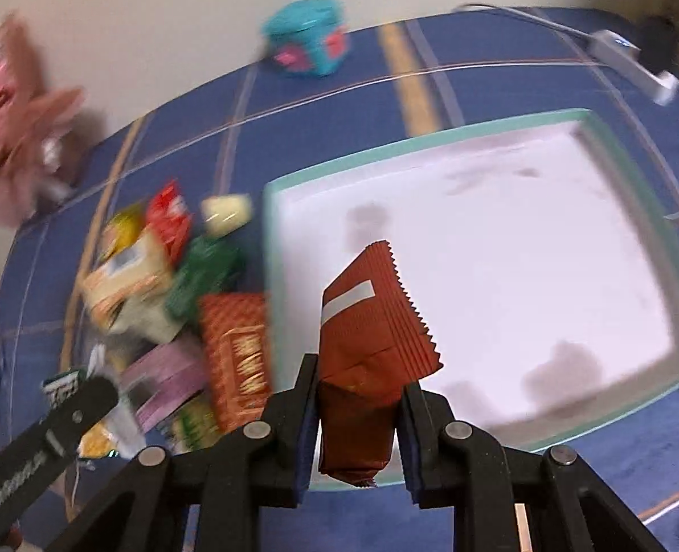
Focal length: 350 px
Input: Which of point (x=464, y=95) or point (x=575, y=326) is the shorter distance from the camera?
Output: Point (x=575, y=326).
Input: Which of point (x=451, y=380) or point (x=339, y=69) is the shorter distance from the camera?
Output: Point (x=451, y=380).
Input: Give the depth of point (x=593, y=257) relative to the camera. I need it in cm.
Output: 20.6 cm.
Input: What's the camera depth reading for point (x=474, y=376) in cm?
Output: 20.3 cm.
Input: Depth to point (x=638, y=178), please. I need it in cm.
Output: 19.2 cm.
